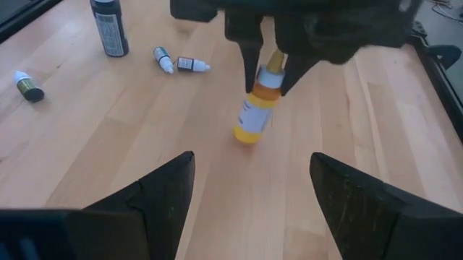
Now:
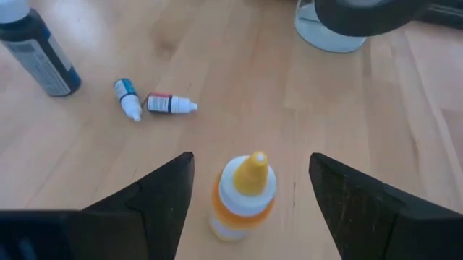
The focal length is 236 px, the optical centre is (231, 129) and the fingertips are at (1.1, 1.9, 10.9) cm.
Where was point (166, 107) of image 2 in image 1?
[190, 66]
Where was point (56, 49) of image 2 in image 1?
[122, 24]
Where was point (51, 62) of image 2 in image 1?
[119, 31]
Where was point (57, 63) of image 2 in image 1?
[121, 33]
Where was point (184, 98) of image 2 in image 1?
[202, 61]
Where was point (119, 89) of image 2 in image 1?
[158, 52]
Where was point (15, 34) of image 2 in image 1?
[103, 9]
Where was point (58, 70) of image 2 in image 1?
[121, 37]
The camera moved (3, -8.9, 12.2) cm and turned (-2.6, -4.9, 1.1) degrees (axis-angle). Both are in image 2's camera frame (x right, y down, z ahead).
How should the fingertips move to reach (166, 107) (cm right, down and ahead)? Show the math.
Same point in image 1: (190, 66)
Lens distortion: small
Corrected for the turn = (190, 66) rotated by (2.6, 4.9, -1.1) degrees = (209, 56)
Shift in y = 56 − 107 = -51 px
Pixels from centre = 56 − 129 = -73 px
Depth = (focal length × move down − pixels from centre × move ahead) / shift = (236 × (-8.9) − (-73) × 12.2) / (-51) = (-2100.4 − (-890.6)) / (-51) = -1209.8 / (-51) = 23.7 cm
Right of the camera = (x − centre x) × depth / focal length = (166 − 231) × 23.7 / 236 = -6.5 cm
Down from the camera = (y − centre y) × depth / focal length = (107 − 129) × 23.7 / 236 = -2.2 cm
Offset = (right, down, depth) − fingertips = (-6.5, -2.2, 23.7) − (1.1, 1.9, 10.9) = (-7.6, -4.1, 12.8) cm
Is that point where the fingertips would close? no
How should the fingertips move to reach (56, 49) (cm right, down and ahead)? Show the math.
Same point in image 1: (122, 24)
Lens distortion: small
Corrected for the turn = (122, 24) rotated by (2.6, 4.9, -1.1) degrees = (142, 17)
Shift in x = 142 − 56 = 86 px
Pixels from centre = 142 − 231 = -89 px
Depth = (focal length × move right − pixels from centre × move ahead) / shift = (236 × 3 − (-89) × 12.2) / 86 = (708 − (-1085.8)) / 86 = 1793.8 / 86 = 20.9 cm
Right of the camera ≈ -15.7 cm
Down from the camera ≈ -7.2 cm
Offset = (right, down, depth) − fingertips = (-15.7, -7.2, 20.9) − (1.1, 1.9, 10.9) = (-16.8, -9.1, 10.0) cm
Is that point where the fingertips would close? no
